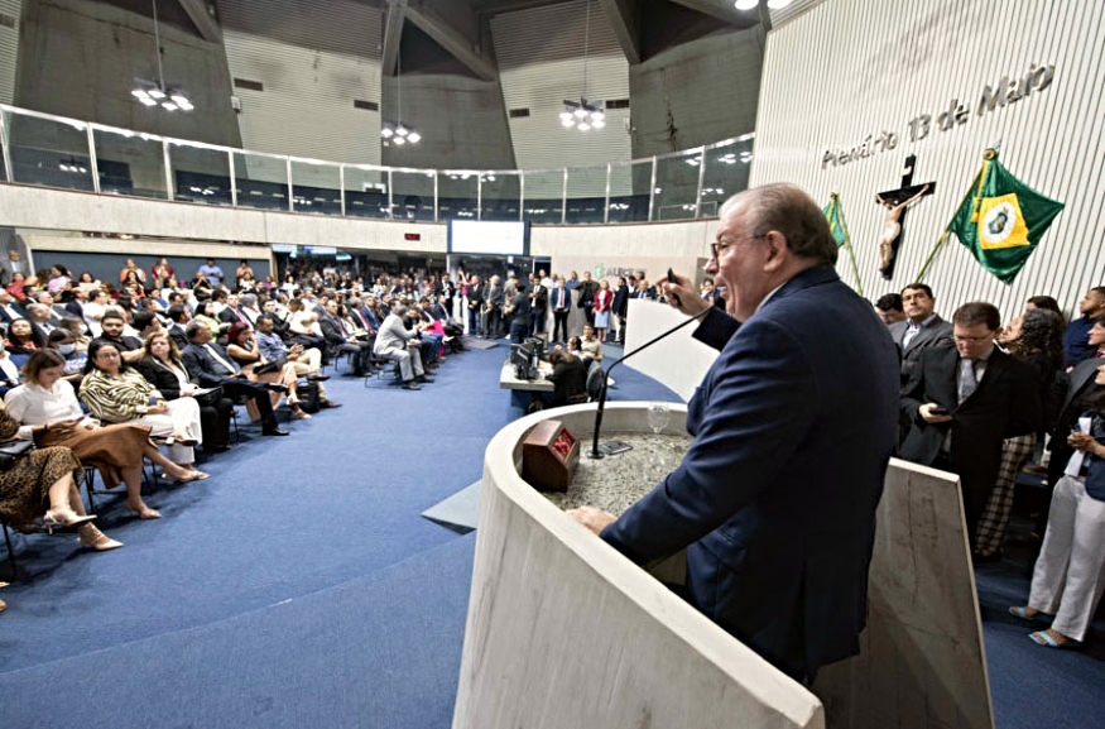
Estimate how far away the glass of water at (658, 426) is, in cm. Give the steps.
Endpoints: (658, 402), (658, 444)
Real size ≈ 15.7 cm
Size in the image = 444 − 402 = 42 px
Focal length ≈ 490 px
Depth = focal length × real size / size in the image = 490 × 15.7 / 42 = 183.2 cm
